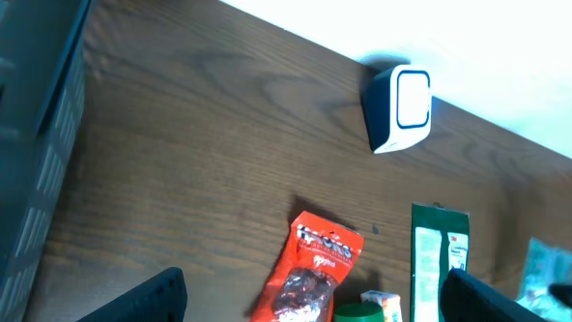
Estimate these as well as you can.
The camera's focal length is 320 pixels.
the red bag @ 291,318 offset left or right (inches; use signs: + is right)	-0.9
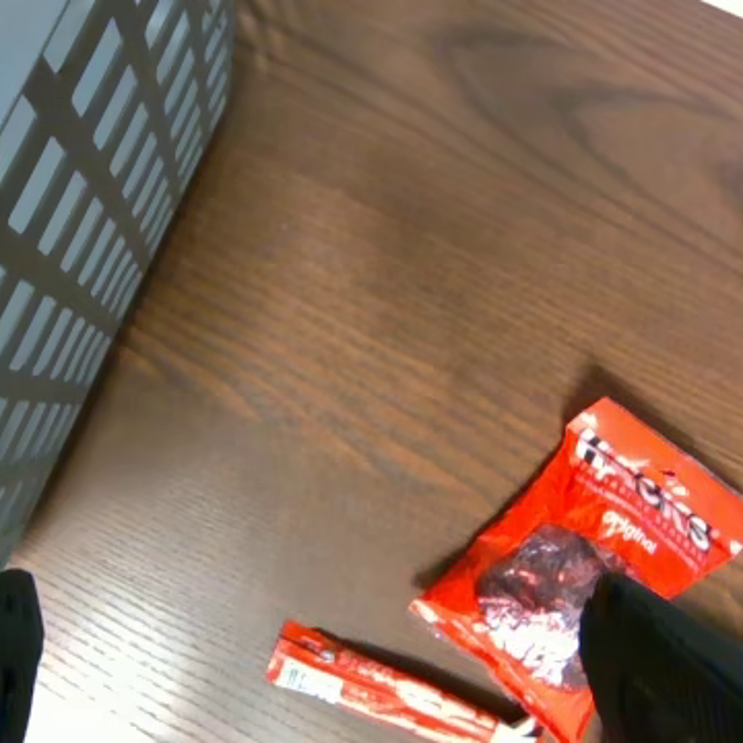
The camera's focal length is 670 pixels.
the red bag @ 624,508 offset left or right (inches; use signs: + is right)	+6.5
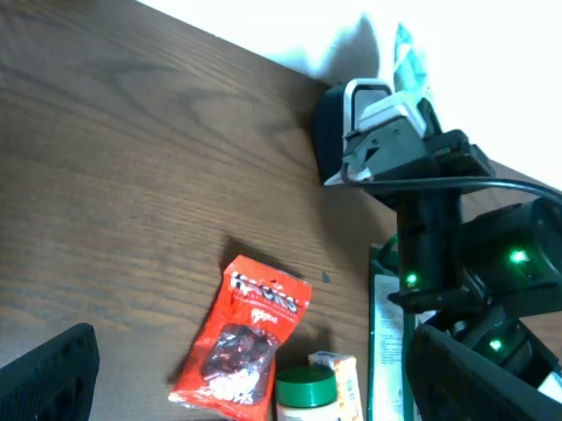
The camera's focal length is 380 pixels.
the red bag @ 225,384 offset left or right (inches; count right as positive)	-0.9
